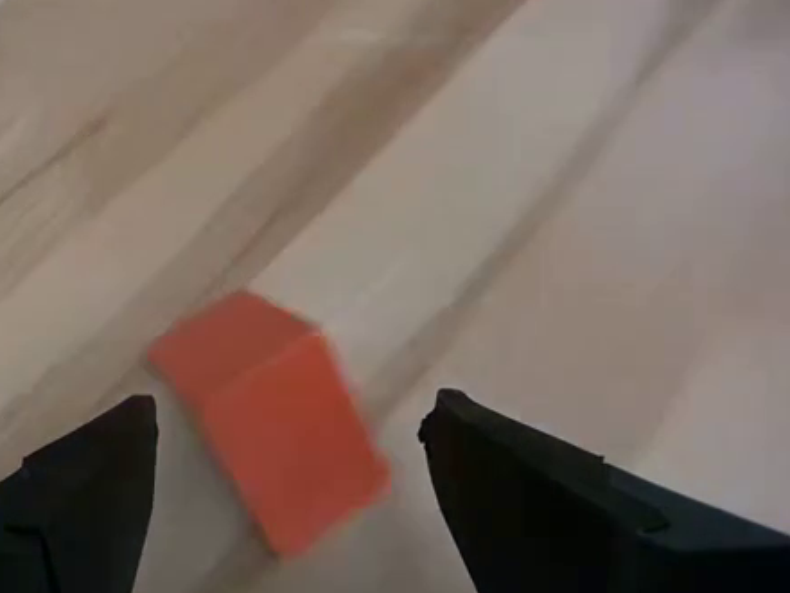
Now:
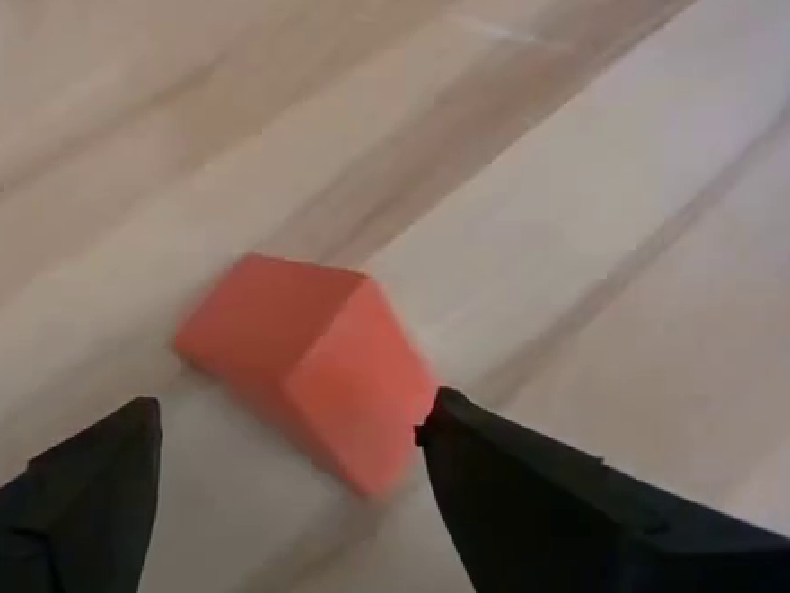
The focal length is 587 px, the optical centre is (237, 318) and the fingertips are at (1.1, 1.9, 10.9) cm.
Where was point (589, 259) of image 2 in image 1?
[474, 235]
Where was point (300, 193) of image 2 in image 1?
[200, 213]
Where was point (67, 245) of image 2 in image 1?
out of view
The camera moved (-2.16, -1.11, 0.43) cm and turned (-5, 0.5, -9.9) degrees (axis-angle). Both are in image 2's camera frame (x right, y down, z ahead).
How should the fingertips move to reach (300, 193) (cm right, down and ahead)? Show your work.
Match in image 1: (200, 213)
Lens distortion: small
With the camera's turn undone = (200, 213) rotated by (5, -0.5, 9.9) degrees = (218, 154)
Disparity in x = 218 - 300 = -82 px
Pixels from centre = 218 - 237 = -19 px
Depth = (focal length × move right - pixels from centre × move ahead) / disparity = (587 × (-2.16) - (-19) × 0.43) / (-82) = (-1267.92 - (-8.17)) / (-82) = -1259.75 / (-82) = 15.4 cm
Right of the camera = (x - centre x) × depth / focal length = (300 - 237) × 15.4 / 587 = 1.7 cm
Down from the camera = (y - centre y) × depth / focal length = (193 - 318) × 15.4 / 587 = -3.3 cm
From the fingertips = (right, down, depth) - fingertips = (1.7, -3.3, 15.4) - (1.1, 1.9, 10.9) = (0.6, -5.2, 4.5) cm
Would the fingertips close on that exact spot? no
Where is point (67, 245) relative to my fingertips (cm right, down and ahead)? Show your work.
Match in image 1: out of view, so can't triangulate
Depth ≈ 14.5 cm
Right of the camera = (x - centre x) × depth / focal length = (67 - 237) × 14.5 / 587 = -4.2 cm
Down from the camera = (y - centre y) × depth / focal length = (245 - 318) × 14.5 / 587 = -1.8 cm
From the fingertips = (right, down, depth) - fingertips = (-4.2, -1.8, 14.5) - (1.1, 1.9, 10.9) = (-5.3, -3.7, 3.6) cm
Would the fingertips close on that exact spot? no
